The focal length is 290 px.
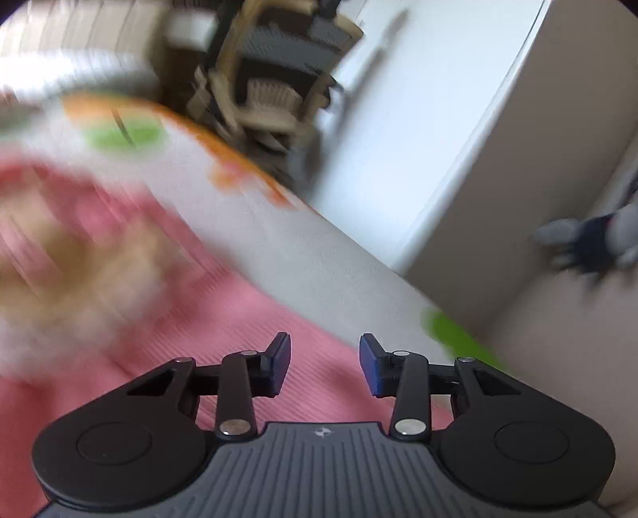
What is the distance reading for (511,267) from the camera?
0.688 metres

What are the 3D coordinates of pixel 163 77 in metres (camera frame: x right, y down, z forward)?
(-0.732, -0.900, 1.017)

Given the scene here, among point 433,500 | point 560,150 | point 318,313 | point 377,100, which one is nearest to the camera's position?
point 433,500

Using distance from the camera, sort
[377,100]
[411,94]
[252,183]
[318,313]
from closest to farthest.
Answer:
[318,313]
[252,183]
[411,94]
[377,100]

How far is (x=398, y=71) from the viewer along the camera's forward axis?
2.663ft

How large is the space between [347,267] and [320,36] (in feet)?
3.134

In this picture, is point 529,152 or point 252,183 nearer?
point 252,183

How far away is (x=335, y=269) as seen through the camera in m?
0.254

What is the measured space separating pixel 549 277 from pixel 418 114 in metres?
0.633

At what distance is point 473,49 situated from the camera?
47.9 centimetres

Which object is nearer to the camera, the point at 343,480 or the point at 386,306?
the point at 343,480

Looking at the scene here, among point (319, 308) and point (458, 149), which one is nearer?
point (319, 308)

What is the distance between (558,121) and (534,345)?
661 millimetres

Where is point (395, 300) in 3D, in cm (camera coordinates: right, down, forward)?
(6.3, 2.4, 25.2)

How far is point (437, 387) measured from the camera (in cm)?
8.7

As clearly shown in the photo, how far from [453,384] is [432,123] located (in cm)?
71.2

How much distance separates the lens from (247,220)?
26.4cm

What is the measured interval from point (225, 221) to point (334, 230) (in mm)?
105

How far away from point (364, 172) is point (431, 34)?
1.720ft

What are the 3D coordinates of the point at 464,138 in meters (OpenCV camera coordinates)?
(0.294, -0.277, 0.525)

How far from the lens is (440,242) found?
1.969 ft

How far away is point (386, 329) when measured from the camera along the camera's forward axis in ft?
0.733

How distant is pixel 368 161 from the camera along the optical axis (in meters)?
0.923
